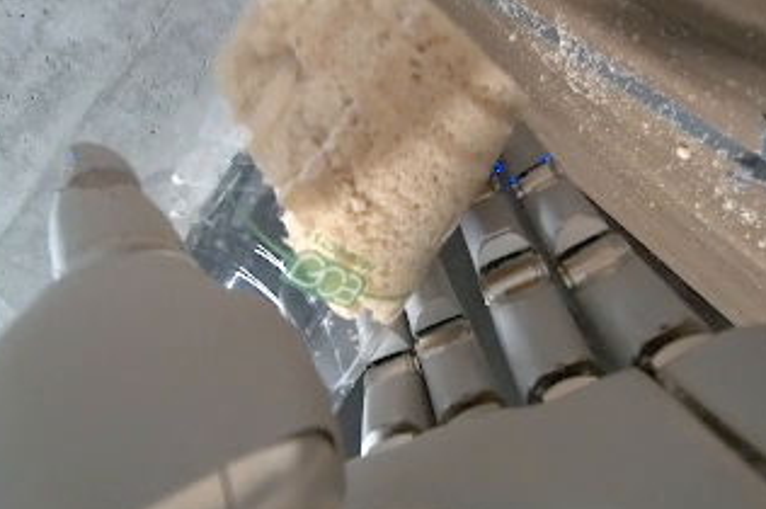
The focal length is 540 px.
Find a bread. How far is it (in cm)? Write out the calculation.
Pixel: (355, 129)
Edge pixels: (283, 208), (439, 13)
Span in pixels = √((439 - 283)² + (208 - 13)²) = 250 px
Actual span ≈ 5.1 cm
Distance from the camera = focal length × actual span / span in pixels = 540 × 5.1 / 250 = 11.0 cm
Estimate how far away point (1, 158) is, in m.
0.845
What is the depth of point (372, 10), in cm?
11.6
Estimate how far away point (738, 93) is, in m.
0.175
